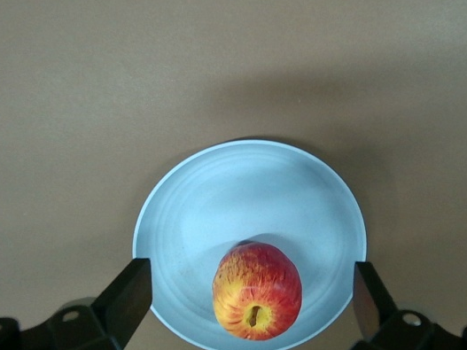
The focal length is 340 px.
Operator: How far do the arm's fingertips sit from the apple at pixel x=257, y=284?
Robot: 10.0 centimetres
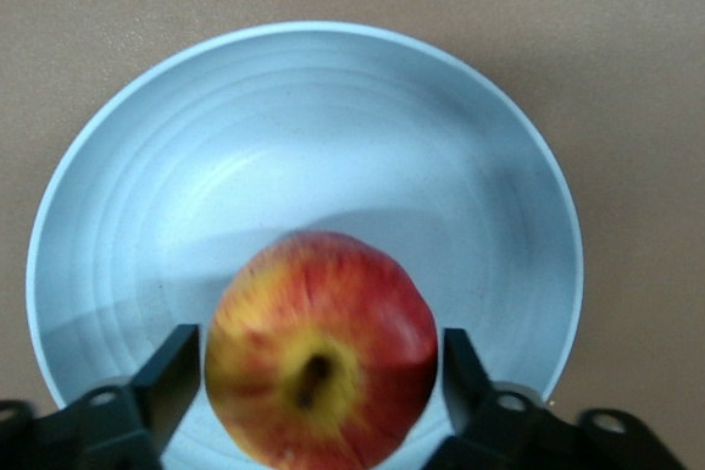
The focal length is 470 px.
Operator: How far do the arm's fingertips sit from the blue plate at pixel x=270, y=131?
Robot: 8.4 centimetres
